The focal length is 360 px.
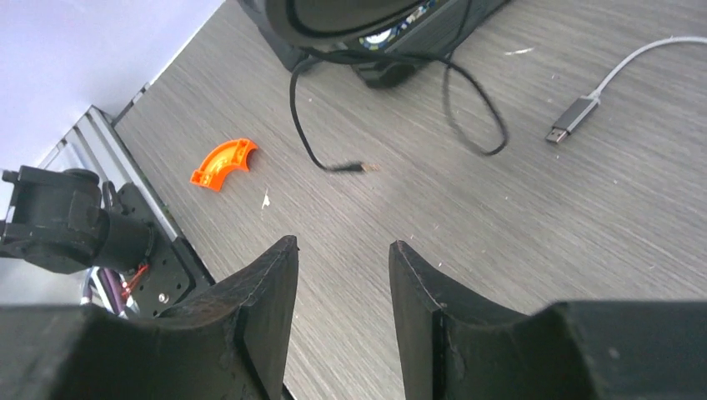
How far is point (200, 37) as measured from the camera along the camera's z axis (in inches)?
21.37

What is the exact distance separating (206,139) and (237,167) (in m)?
0.081

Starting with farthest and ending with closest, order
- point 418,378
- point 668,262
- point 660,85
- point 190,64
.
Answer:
point 190,64, point 660,85, point 668,262, point 418,378

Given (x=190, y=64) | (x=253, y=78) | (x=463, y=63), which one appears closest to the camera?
(x=463, y=63)

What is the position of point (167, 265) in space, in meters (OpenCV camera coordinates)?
(-0.204, 0.069, 0.405)

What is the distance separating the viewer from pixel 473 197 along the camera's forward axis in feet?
1.022

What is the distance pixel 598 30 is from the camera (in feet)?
1.036

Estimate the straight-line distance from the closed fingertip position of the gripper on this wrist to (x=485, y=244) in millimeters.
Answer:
186

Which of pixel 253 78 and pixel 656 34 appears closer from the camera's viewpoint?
pixel 656 34

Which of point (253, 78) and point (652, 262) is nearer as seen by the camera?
point (652, 262)

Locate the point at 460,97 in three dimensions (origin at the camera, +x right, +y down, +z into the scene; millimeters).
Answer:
(107, -102, 346)

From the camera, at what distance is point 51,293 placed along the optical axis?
48.1 centimetres

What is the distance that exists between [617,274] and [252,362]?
277 millimetres

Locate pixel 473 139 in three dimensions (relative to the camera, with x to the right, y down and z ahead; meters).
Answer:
(0.114, -0.059, 0.328)

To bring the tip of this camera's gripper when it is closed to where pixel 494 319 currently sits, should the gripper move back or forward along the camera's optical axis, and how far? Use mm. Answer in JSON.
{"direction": "back", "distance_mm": 82}

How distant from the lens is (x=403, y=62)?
0.348 metres

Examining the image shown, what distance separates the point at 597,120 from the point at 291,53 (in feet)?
1.044

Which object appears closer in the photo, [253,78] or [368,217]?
[368,217]

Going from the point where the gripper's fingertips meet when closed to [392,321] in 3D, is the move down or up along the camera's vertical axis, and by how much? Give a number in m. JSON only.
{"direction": "down", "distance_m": 0.081}

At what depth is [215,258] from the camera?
15.60 inches

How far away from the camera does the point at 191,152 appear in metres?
0.467

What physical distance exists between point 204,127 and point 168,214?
122 mm

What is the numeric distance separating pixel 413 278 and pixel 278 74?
41.2 cm

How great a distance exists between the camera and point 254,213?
39.6 centimetres

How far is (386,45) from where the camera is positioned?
335 mm

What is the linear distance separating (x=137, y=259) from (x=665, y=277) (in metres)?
0.486

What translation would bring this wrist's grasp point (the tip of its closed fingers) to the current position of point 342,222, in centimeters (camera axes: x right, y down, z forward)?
(-0.4, 0.0, 20.2)
